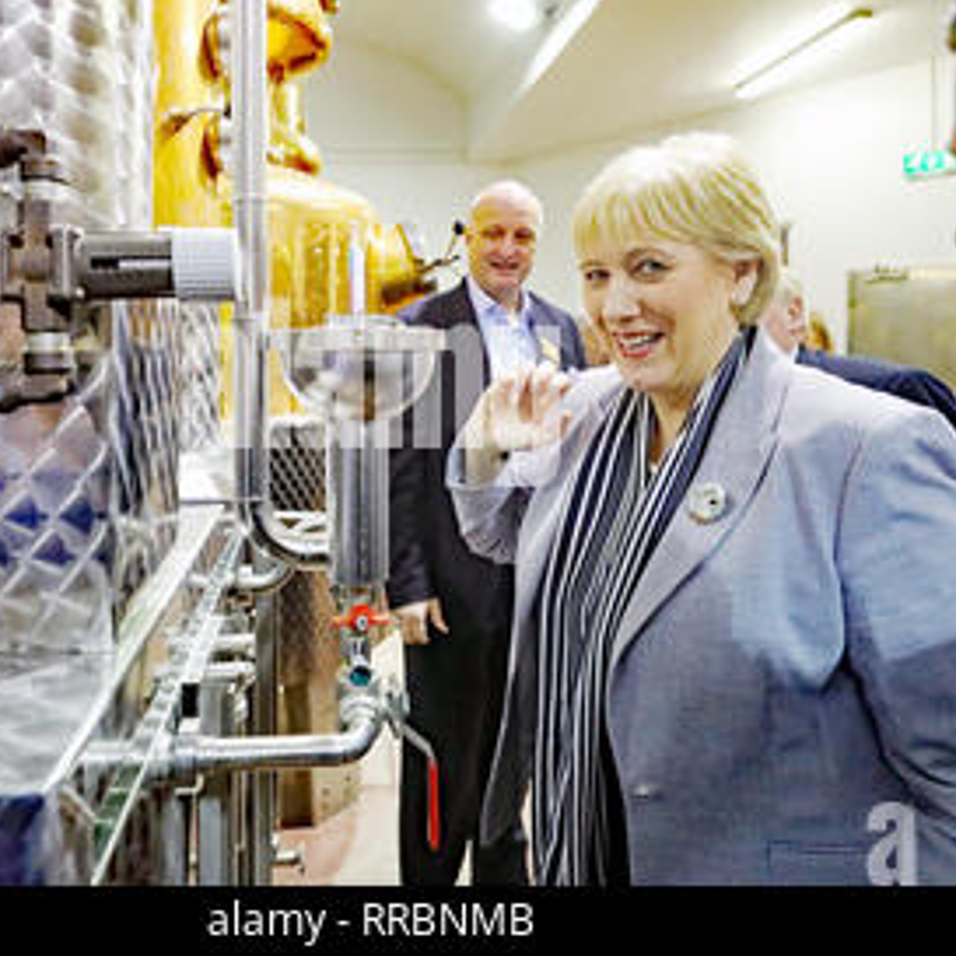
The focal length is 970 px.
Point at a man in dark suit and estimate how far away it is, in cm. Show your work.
Pixel: (439, 555)
Opposite edges: (439, 884), (502, 183)
Apparent size = √((502 - 439)² + (884 - 183)²) = 704 px
True size ≈ 133.8 cm
Distance = focal length · true size / apparent size = 970 · 133.8 / 704 = 184.4 cm
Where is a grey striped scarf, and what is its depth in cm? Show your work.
Pixel: (597, 611)
Opposite edges: (548, 884), (744, 330)
Apparent size = √((744 - 548)² + (884 - 330)²) = 588 px
True size ≈ 65.0 cm
Distance = focal length · true size / apparent size = 970 · 65.0 / 588 = 107.2 cm
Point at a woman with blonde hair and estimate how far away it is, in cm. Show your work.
Pixel: (737, 583)
Opposite edges: (597, 183), (842, 877)
Apparent size = √((842 - 597)² + (877 - 183)²) = 736 px
True size ≈ 72.6 cm
Distance = focal length · true size / apparent size = 970 · 72.6 / 736 = 95.7 cm
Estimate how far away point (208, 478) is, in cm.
133.4
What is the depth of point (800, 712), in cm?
93.0
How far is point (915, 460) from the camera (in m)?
0.916
